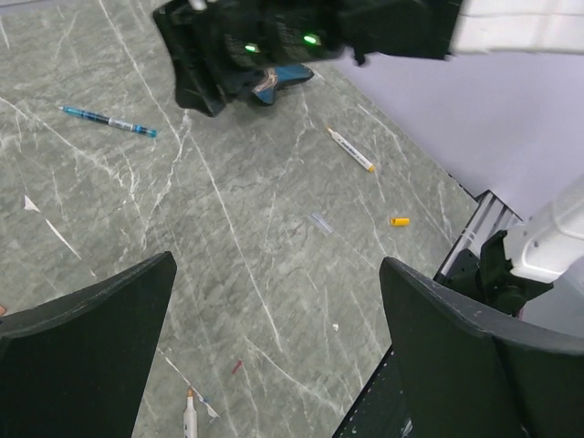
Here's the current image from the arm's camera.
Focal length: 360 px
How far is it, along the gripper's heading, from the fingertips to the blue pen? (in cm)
31.9 cm.
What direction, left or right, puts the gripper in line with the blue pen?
Left.
